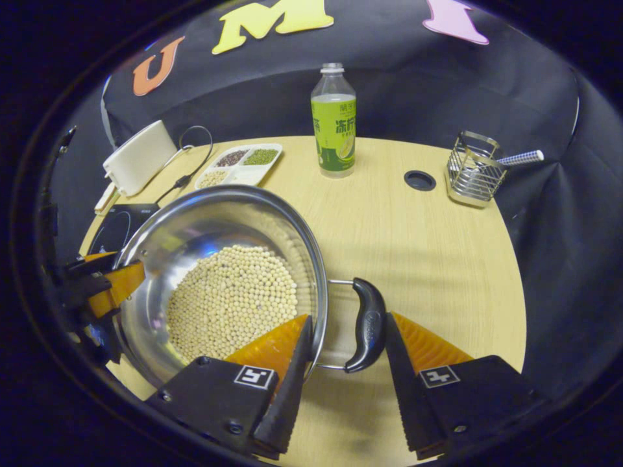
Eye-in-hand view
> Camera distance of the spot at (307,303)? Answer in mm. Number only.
183
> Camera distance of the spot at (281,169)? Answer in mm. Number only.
384
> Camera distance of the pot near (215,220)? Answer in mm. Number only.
242
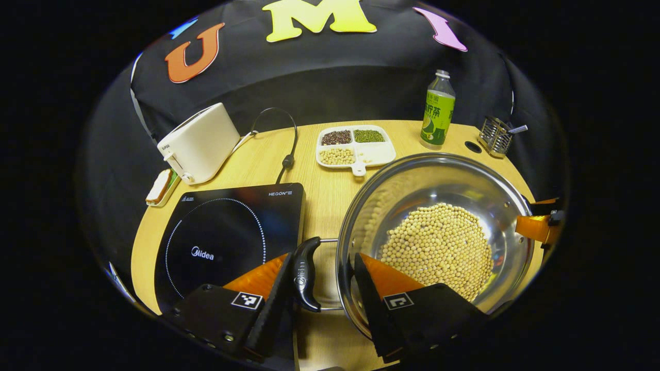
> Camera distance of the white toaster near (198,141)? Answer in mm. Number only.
262
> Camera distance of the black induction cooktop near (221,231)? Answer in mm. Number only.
172
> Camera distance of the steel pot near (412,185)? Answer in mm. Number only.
189
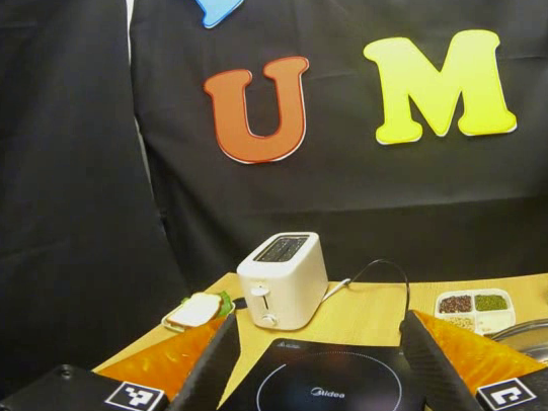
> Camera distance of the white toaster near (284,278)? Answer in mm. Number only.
548
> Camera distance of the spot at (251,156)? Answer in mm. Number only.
819
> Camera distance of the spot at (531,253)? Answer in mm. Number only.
613
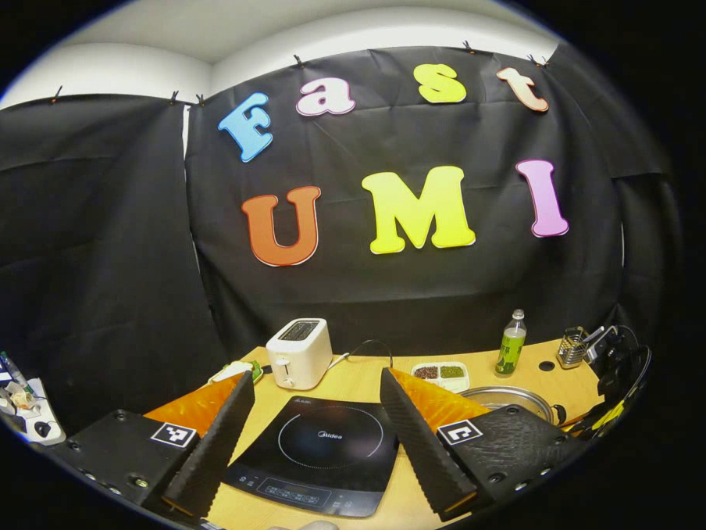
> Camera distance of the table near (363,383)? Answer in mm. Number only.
589
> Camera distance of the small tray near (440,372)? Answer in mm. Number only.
568
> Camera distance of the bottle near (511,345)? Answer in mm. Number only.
468
